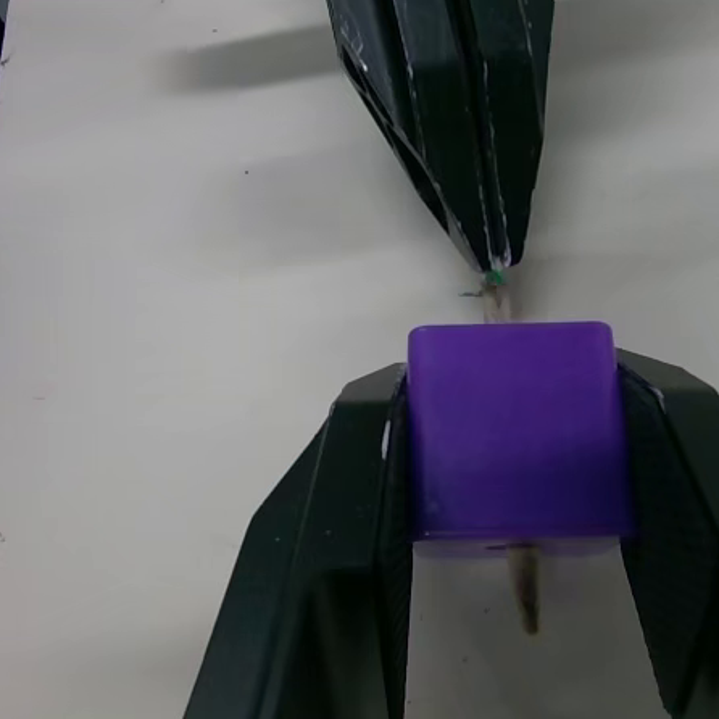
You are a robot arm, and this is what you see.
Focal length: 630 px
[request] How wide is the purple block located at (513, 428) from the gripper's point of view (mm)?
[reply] 27 mm
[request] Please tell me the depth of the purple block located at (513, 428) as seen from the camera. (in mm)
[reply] 79 mm
